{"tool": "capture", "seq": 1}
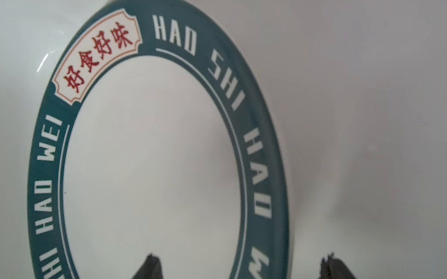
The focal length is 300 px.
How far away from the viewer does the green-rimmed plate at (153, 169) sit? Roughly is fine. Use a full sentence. The range from the camera to the green-rimmed plate at (153, 169) is 16 centimeters.
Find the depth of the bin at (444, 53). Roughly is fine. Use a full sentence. The z-distance from the camera to the bin at (444, 53) is 9 centimeters.
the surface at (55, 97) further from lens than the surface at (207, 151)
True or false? true
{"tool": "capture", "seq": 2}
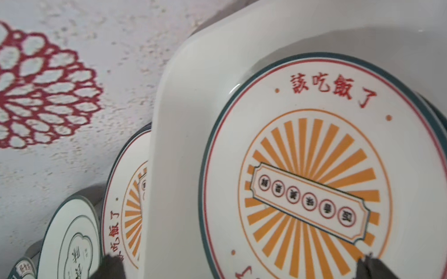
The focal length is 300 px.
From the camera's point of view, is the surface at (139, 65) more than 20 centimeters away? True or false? true
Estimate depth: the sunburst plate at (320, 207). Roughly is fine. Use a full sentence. In this image, the depth of the sunburst plate at (320, 207) is roughly 20 centimeters.
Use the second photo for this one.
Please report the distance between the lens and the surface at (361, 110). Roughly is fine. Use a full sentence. The surface at (361, 110) sits 18 centimeters from the camera.
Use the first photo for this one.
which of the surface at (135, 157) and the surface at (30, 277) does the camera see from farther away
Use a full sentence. Comparing the surface at (135, 157) with the surface at (30, 277), the object at greater depth is the surface at (30, 277).
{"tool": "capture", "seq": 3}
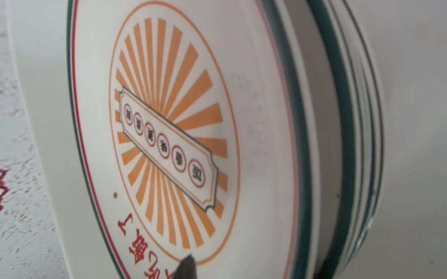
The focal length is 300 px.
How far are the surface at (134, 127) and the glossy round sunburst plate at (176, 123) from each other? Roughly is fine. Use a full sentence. As the crow flies, the surface at (134, 127) to the glossy round sunburst plate at (176, 123) is 4 centimeters.
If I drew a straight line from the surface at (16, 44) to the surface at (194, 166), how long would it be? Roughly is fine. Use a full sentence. Measured point to point, the surface at (16, 44) and the surface at (194, 166) are 17 centimeters apart.
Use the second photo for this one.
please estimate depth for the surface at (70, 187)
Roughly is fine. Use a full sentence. The image puts the surface at (70, 187) at a depth of 45 centimeters.
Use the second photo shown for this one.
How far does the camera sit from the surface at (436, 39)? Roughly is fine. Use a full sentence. The surface at (436, 39) sits 17 centimeters from the camera.
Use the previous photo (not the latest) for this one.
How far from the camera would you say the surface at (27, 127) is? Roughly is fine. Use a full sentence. Seen from the camera, the surface at (27, 127) lies at a depth of 31 centimeters.
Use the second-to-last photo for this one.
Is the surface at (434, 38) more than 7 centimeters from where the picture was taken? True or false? true
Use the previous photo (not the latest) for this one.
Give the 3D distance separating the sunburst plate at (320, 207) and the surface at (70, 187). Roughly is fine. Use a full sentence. The surface at (70, 187) lies at a distance from the sunburst plate at (320, 207) of about 38 centimeters.
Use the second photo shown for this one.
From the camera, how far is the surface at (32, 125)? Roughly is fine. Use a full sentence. The camera's distance to the surface at (32, 125) comes out to 31 centimeters.
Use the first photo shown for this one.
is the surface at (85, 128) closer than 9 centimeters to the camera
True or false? false
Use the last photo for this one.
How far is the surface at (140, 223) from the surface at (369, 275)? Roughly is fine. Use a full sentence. The 3D distance between the surface at (140, 223) and the surface at (369, 275) comes to 12 centimeters.
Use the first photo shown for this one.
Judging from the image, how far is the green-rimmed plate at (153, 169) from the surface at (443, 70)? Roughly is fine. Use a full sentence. The green-rimmed plate at (153, 169) and the surface at (443, 70) sit about 13 centimeters from each other.
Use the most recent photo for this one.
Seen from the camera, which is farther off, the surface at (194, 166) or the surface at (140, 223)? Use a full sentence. Seen from the camera, of the surface at (194, 166) and the surface at (140, 223) the further one is the surface at (140, 223).
